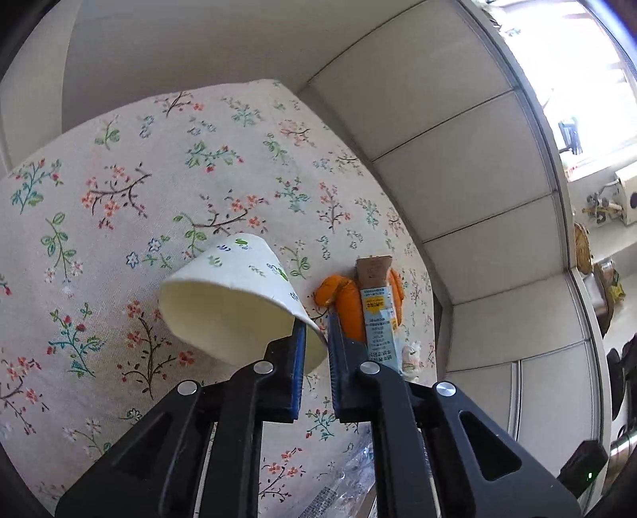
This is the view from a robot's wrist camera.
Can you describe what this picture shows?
A black two-fingered gripper reaches toward a paper cup lying on its side on a floral-covered table, with an orange item and a small packet nearby and a bright window in the background.
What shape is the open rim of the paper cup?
Round
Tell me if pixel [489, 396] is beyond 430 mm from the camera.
yes
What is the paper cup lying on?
A floral tablecloth
